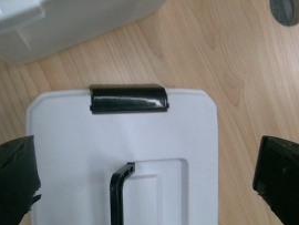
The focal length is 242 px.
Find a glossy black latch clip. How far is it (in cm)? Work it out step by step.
Location: (129, 99)
Edges: (91, 100), (167, 98)
Apparent size = sqrt((167 - 91)^2 + (100 - 98)^2) = 76 px
True size ≈ 6.8 cm
Depth = focal length * true size / apparent size = 242 * 6.8 / 76 = 21.7 cm
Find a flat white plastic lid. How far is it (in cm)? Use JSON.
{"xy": [74, 137], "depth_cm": 21.6}
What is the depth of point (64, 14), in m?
0.13
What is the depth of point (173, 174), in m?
0.25
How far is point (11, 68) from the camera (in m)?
0.21
